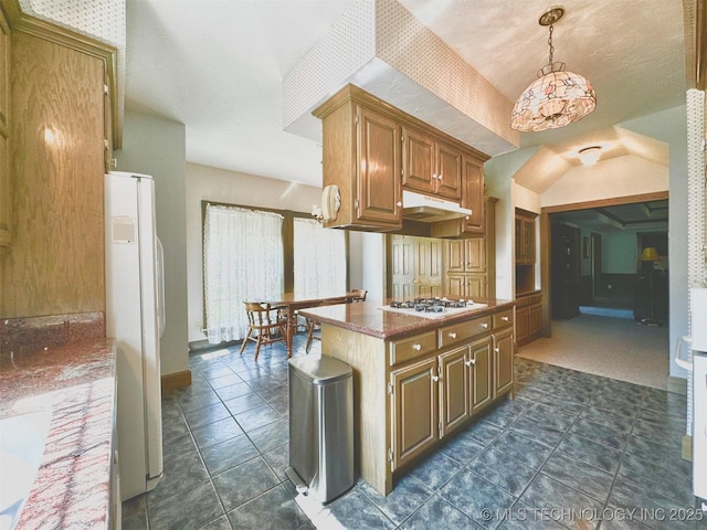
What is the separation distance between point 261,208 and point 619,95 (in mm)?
4575

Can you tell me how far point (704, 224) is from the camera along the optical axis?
2.08 meters

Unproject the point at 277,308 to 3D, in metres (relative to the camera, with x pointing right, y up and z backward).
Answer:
(-1.08, -0.62, -4.02)

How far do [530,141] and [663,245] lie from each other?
6.68m

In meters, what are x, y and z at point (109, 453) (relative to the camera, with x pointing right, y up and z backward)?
(-0.55, -0.43, -0.64)

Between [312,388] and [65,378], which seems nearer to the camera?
[65,378]

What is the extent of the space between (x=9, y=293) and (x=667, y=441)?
4095mm

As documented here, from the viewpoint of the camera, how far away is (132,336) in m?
1.58

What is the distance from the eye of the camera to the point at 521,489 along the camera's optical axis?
5.27 feet

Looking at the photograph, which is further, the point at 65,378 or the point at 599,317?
the point at 599,317

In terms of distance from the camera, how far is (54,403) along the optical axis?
875 mm

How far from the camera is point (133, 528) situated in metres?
1.40

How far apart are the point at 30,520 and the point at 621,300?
38.4 feet

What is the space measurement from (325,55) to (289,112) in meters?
0.53

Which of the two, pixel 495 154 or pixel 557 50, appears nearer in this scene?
pixel 557 50

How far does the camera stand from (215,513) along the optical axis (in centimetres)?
148

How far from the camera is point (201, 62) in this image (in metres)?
2.11

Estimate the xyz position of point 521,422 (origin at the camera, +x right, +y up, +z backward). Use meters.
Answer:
(1.37, -1.28, -2.29)

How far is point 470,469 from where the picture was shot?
1775 millimetres

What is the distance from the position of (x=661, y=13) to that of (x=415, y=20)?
150 cm

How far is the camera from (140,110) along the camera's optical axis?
2.74 metres

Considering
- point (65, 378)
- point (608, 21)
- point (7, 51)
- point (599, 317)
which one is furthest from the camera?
point (599, 317)

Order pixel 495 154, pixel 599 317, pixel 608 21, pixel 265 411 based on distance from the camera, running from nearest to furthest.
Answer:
pixel 608 21
pixel 265 411
pixel 495 154
pixel 599 317
